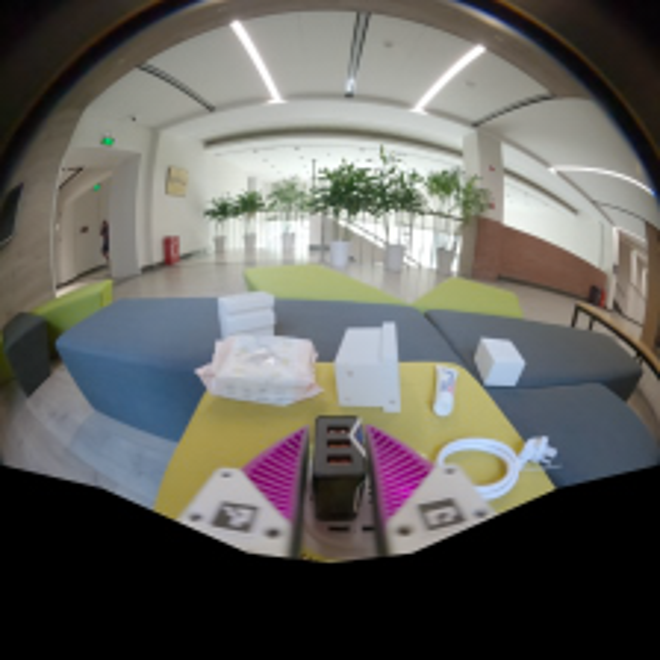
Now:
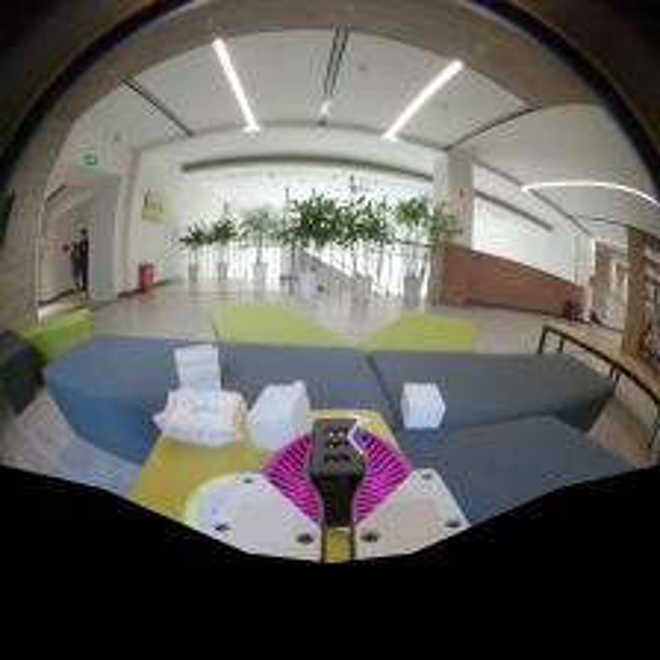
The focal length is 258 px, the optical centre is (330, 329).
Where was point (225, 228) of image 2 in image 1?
[252, 199]
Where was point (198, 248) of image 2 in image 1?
[225, 221]
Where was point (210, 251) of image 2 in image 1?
[237, 223]
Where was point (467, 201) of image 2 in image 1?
[497, 177]
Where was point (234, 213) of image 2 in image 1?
[259, 186]
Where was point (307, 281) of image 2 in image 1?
[340, 249]
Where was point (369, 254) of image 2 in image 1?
[400, 227]
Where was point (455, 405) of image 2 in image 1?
[524, 364]
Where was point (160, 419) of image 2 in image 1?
[206, 373]
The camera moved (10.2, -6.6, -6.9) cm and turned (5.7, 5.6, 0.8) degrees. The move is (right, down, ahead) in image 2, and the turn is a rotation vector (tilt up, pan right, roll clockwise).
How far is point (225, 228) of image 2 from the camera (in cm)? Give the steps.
Same point in image 1: (252, 199)
Lens distortion: too large to triangulate
Depth by eye ~ 545.7 cm
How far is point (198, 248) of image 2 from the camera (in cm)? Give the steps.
Same point in image 1: (225, 221)
Lens distortion: too large to triangulate
Depth by eye ~ 569.3 cm
